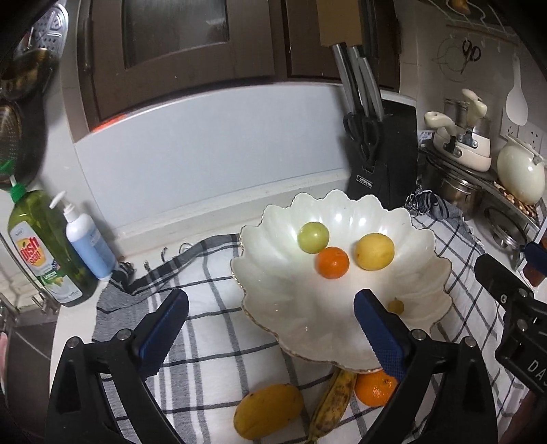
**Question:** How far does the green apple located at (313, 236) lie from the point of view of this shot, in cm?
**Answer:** 30.3 cm.

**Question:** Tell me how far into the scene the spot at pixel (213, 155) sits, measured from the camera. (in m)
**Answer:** 0.333 m.

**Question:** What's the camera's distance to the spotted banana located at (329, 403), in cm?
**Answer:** 14.5 cm.

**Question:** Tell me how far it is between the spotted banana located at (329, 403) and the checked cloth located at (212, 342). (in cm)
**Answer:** 15.6 cm.

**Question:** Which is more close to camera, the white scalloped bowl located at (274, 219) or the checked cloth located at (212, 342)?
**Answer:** The checked cloth.

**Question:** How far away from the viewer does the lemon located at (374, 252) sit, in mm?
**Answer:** 256 mm.

